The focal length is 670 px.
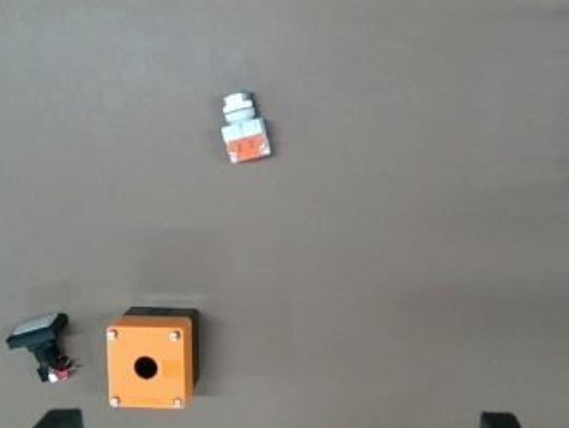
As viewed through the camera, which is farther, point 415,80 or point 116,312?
point 116,312

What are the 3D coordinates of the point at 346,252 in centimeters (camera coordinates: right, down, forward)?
(6.1, 3.7, 64.9)

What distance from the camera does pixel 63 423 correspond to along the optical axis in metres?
0.145

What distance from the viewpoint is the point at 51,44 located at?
25.39 inches

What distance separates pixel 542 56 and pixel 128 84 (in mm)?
389

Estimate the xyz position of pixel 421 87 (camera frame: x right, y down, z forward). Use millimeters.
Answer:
(128, -118, 619)

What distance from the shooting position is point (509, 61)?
0.608 meters

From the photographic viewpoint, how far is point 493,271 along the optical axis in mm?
638

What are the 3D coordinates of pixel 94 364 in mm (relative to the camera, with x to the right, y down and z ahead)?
(-191, 151, 690)

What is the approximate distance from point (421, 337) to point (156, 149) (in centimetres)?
31.5

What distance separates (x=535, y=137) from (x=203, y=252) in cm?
33.6

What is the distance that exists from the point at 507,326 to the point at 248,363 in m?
0.258

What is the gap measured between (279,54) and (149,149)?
15.4 cm

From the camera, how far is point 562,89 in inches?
23.89

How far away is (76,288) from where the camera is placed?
679 millimetres

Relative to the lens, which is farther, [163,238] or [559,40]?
[163,238]

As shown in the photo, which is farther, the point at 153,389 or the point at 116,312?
the point at 116,312

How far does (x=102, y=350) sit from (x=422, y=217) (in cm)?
34.5

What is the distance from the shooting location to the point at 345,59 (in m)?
0.621

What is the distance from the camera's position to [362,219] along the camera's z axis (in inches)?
25.29

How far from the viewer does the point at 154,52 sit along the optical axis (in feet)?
2.089
